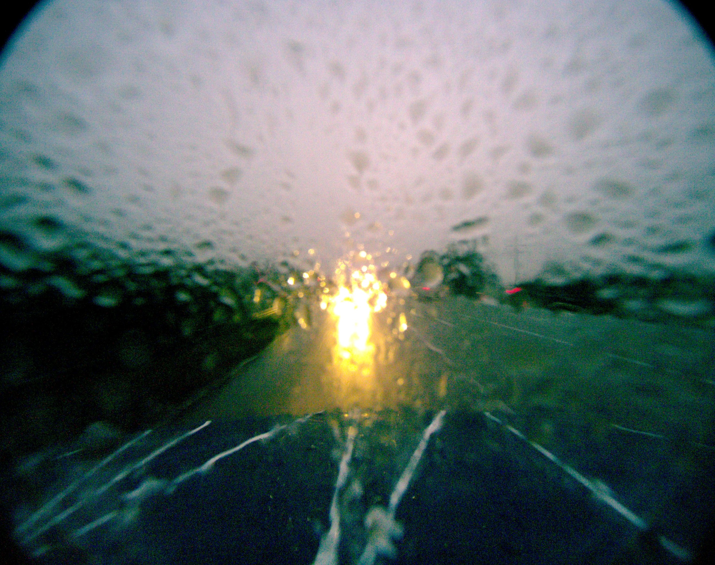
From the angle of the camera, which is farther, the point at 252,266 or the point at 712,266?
the point at 712,266

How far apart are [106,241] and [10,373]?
11542mm

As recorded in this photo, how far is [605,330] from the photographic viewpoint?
8.04 m

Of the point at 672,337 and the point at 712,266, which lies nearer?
the point at 672,337

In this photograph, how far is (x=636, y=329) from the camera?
808cm

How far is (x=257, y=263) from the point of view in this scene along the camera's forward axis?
2025 centimetres

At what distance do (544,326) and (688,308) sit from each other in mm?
22148

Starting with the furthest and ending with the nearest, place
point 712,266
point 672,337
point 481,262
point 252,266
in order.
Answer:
1. point 481,262
2. point 712,266
3. point 252,266
4. point 672,337

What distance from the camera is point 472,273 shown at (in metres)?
60.8

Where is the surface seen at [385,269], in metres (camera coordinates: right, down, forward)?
(3.98, -2.33, 37.71)

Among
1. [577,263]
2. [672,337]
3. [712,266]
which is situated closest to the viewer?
[577,263]

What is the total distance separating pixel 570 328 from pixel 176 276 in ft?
47.4

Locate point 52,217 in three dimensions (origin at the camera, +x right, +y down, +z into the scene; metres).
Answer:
(-12.99, -2.88, 10.65)

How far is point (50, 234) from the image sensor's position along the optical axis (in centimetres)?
978

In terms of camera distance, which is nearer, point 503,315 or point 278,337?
point 278,337

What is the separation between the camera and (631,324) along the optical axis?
8.94 metres

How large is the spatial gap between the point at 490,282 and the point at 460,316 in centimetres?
2947

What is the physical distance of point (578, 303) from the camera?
88.5ft

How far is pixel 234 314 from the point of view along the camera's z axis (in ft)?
46.2

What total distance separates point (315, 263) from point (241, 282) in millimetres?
42657

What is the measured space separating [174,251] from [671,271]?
152ft

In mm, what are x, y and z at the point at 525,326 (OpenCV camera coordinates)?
(6006, 1494, 9048)

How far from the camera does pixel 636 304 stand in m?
21.3
